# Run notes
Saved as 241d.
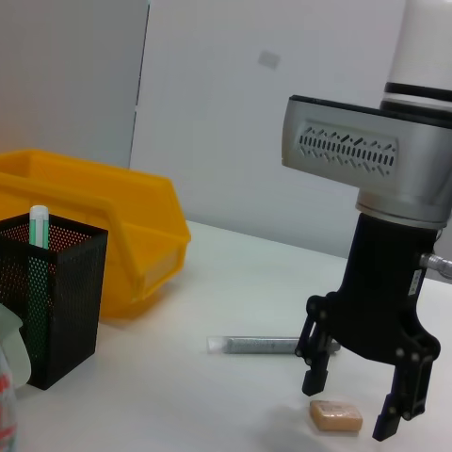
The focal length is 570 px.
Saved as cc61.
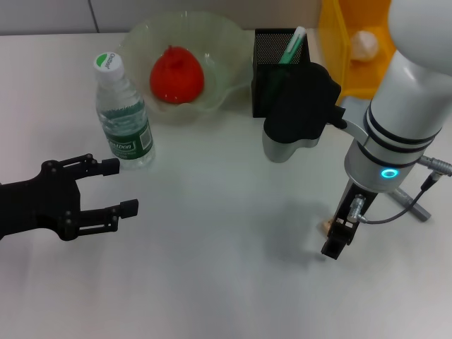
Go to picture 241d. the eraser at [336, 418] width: 22 mm
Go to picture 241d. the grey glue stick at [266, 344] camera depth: 518 mm
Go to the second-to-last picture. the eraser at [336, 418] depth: 418 mm
